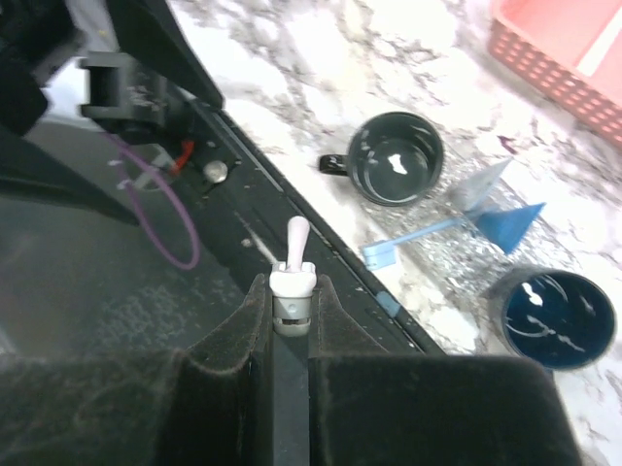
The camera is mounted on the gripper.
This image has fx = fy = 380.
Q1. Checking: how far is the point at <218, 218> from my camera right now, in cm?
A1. The z-distance from the camera to the point at <218, 218> is 50.0 cm.

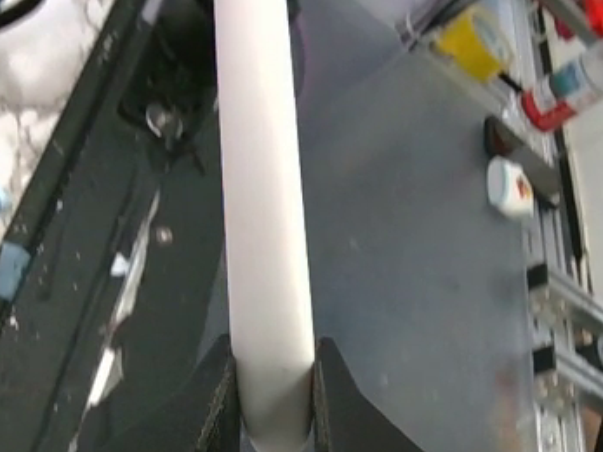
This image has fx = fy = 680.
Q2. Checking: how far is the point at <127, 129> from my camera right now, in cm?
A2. The z-distance from the camera to the point at <127, 129> is 51.5 cm.

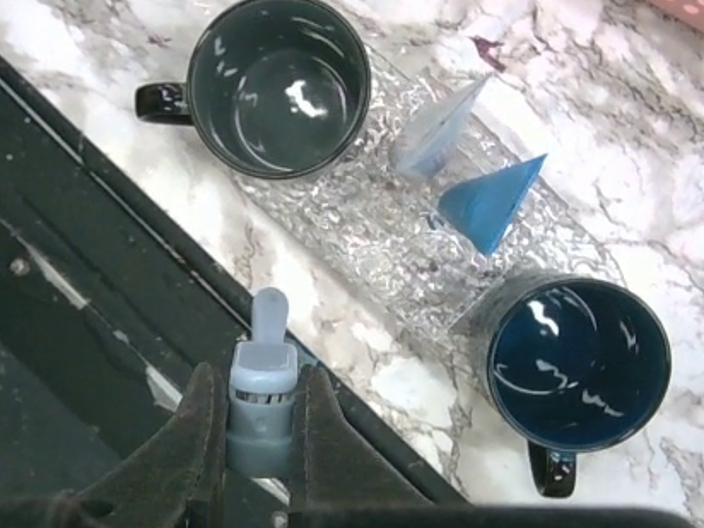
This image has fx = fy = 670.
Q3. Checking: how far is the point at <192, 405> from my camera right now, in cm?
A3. The z-distance from the camera to the point at <192, 405> is 11.3 cm.

